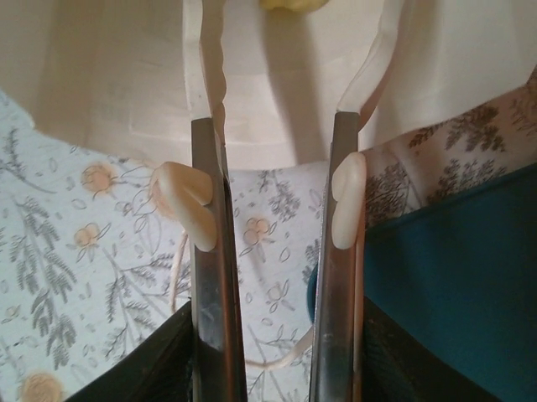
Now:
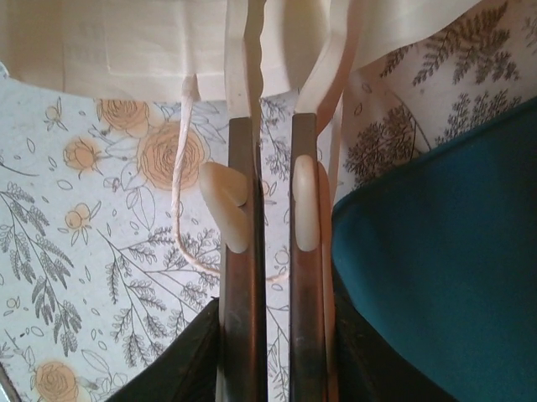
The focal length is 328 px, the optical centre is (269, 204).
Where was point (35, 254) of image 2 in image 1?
[41, 266]
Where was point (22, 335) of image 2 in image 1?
[16, 344]
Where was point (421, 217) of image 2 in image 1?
[408, 269]
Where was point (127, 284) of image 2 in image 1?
[125, 304]
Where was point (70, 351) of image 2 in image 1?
[61, 365]
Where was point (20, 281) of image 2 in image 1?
[23, 291]
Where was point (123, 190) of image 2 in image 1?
[133, 215]
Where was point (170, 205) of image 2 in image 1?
[177, 235]
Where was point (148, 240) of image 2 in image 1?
[150, 264]
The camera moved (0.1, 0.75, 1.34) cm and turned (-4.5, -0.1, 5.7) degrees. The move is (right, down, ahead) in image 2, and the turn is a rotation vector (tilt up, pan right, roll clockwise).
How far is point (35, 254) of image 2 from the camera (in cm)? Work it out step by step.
In image 1: (41, 266)
Lens distortion: small
With the camera's turn undone = (41, 266) rotated by (4.5, 0.1, -5.7) degrees = (51, 261)
Disparity in x = 51 - 35 = 16 px
Pixels from centre = 51 - 269 = -218 px
Depth = (focal length * move right - pixels from centre * move ahead) / disparity = (328 * 0.1 - (-218) * 1.34) / 16 = (32.8 - (-292.12)) / 16 = 324.92 / 16 = 20.3 cm
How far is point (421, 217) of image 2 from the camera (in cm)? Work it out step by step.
In image 1: (408, 269)
Lens distortion: small
With the camera's turn undone = (408, 269) rotated by (4.5, 0.1, -5.7) degrees = (412, 229)
Disparity in y = 229 - 217 = 12 px
Pixels from centre = 229 - 204 = 25 px
Depth = (focal length * move down - pixels from centre * move ahead) / disparity = (328 * 0.75 - 25 * 1.34) / 12 = (246 - 33.5) / 12 = 212.5 / 12 = 17.7 cm
